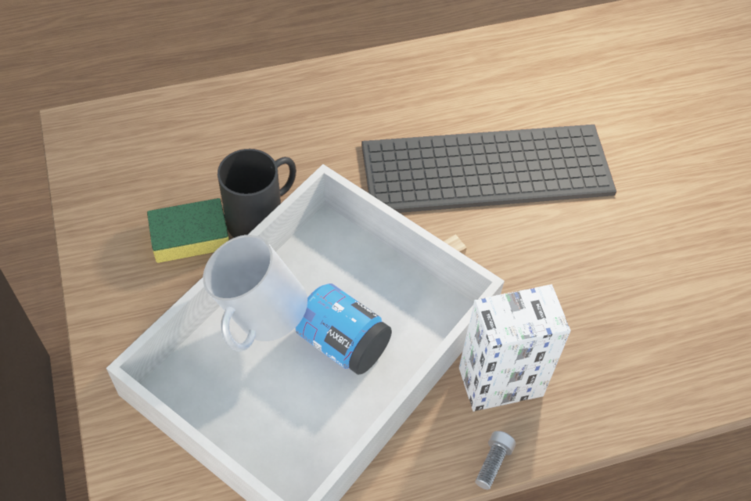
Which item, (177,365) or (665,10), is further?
(665,10)

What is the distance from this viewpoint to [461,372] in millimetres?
1195

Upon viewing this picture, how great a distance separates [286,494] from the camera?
110.2cm

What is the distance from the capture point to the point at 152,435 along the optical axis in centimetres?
114.1

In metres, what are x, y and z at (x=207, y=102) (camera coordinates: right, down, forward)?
(-0.259, -0.228, 1.445)

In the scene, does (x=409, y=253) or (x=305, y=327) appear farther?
(x=409, y=253)

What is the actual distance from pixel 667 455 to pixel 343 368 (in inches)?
40.01

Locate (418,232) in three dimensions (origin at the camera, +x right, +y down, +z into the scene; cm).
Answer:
(5.7, -2.4, 122.9)

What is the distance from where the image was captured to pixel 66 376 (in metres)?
1.994

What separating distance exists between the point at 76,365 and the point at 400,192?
500 millimetres

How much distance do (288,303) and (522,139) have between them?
48.5cm

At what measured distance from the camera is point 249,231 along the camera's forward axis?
4.184 ft

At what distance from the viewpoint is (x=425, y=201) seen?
1.334 metres

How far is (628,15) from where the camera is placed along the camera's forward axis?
158.2cm

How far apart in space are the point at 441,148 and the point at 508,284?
0.241 m

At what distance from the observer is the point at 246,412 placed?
3.800 feet

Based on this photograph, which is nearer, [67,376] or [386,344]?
[386,344]

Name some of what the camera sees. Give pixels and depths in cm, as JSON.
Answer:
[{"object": "bolt", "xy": [494, 458], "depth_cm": 111.2}, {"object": "mug", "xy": [261, 304], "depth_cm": 109.1}]
